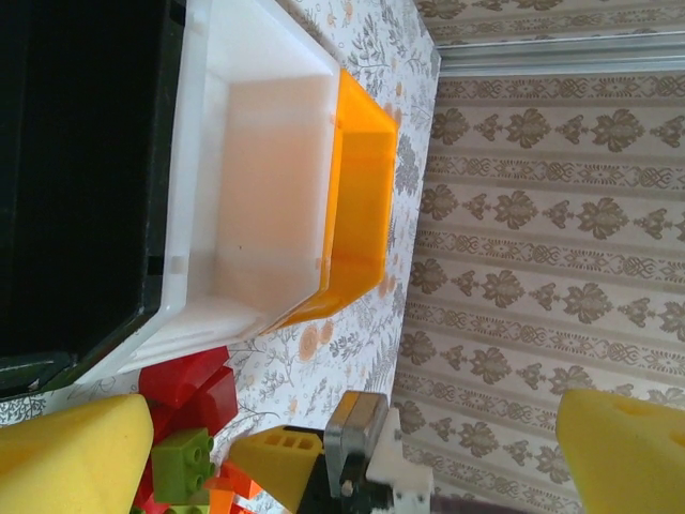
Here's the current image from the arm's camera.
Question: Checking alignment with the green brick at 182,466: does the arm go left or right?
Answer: left

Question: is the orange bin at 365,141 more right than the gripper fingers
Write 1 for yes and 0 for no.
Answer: 1

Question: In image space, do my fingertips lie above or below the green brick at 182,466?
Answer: above

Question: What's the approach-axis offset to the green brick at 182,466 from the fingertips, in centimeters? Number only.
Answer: 8.8

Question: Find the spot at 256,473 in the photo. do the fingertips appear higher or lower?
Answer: higher

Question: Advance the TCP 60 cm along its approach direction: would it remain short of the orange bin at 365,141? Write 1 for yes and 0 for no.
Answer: 0

